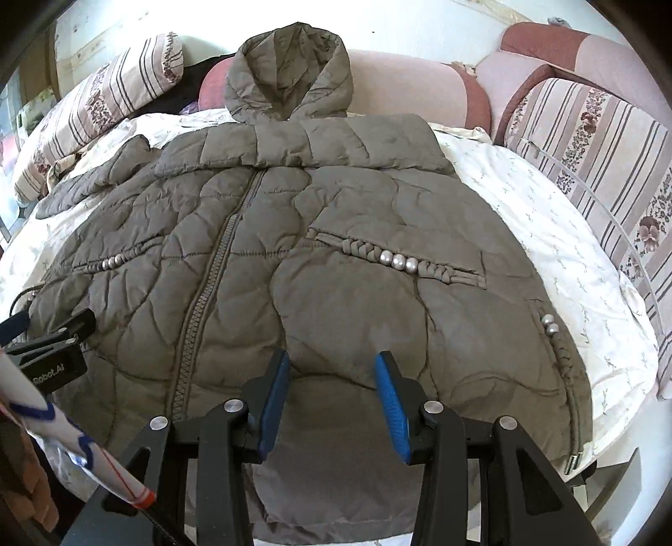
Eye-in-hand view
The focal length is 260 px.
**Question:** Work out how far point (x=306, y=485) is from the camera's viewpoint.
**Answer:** 89 mm from the camera.

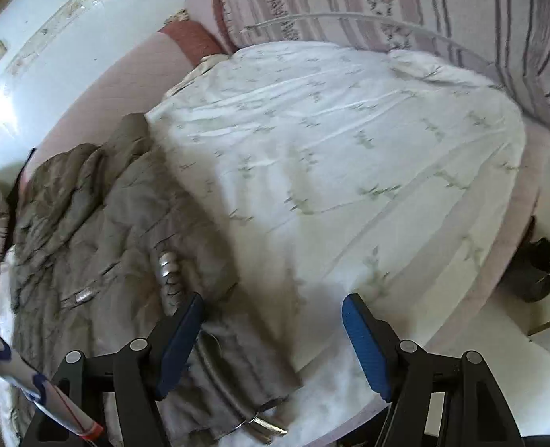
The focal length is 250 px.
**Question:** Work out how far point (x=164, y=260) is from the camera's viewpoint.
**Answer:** 150 mm from the camera.

